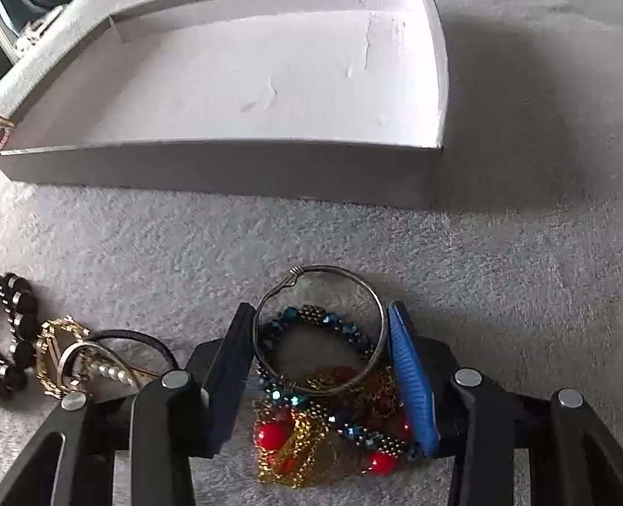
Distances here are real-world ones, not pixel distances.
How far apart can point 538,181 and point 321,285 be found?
4.46 inches

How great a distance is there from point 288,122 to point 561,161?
0.478 ft

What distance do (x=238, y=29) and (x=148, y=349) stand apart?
24.0cm

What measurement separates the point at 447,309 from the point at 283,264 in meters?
0.065

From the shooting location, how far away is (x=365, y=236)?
0.457 feet

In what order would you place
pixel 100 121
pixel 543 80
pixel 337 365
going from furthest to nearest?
pixel 100 121, pixel 543 80, pixel 337 365

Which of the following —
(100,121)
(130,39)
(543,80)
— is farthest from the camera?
(130,39)

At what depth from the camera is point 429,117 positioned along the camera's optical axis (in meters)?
0.140

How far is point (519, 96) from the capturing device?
168 millimetres

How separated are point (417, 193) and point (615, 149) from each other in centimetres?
14.2

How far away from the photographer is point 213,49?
0.737 ft

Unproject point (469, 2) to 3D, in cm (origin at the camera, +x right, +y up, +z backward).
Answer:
(14.3, 22.3, -23.3)

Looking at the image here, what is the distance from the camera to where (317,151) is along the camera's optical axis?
0.387ft

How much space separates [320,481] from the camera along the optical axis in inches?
3.91

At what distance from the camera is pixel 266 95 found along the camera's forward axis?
0.612 ft

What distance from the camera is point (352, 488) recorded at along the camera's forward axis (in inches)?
3.81

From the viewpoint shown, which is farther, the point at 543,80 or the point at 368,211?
the point at 543,80

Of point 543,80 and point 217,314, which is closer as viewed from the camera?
point 217,314

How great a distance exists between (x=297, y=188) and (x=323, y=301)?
0.154 ft

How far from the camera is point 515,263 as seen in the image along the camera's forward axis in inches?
4.90

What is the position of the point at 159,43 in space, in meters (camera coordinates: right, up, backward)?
(-0.137, 0.182, -0.249)

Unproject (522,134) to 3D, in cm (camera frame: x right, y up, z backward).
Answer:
(11.2, 6.1, -15.4)
